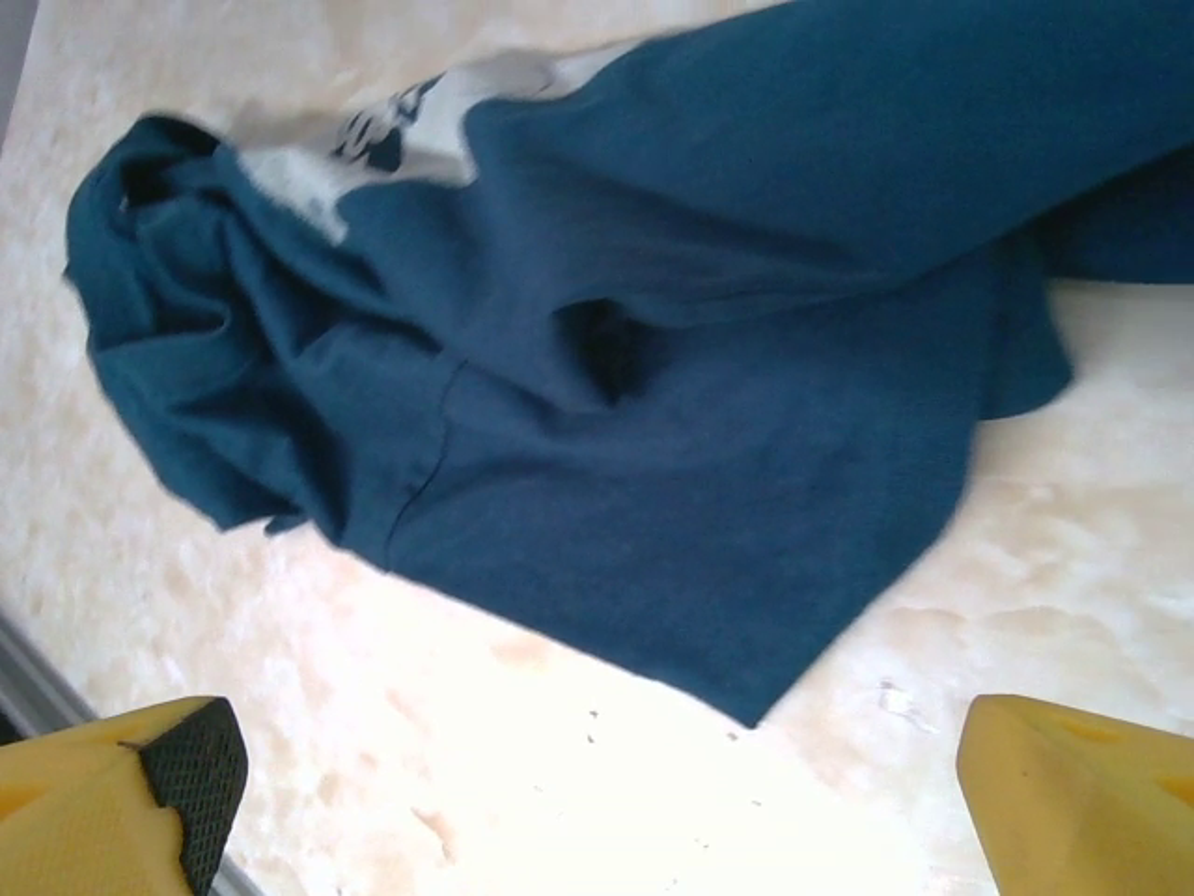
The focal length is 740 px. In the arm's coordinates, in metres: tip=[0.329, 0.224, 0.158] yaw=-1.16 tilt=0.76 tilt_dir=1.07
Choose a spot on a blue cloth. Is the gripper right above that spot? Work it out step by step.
Blue cloth: pixel (640, 381)
Going straight down, the gripper lands at: (841, 626)
Offset right in the picture ≈ -0.053 m
Offset up in the picture ≈ 0.076 m
Picture right, in the arm's axes = (cos(yaw), sin(yaw)) = (cos(-1.16), sin(-1.16)) = (0.399, -0.917)
Picture up, in the arm's axes = (-sin(yaw), cos(yaw)) = (0.917, 0.399)
Move = offset right × picture right + offset up × picture up = -0.053 × (0.399, -0.917) + 0.076 × (0.917, 0.399) = (0.049, 0.079) m
Goal = tip + move = (0.329, 0.224) + (0.049, 0.079) = (0.378, 0.303) m
Distance to move = √(0.049² + 0.079²) = 0.093 m
Lined up (within 0.02 m)? 0.093 ≥ 0.02, so no
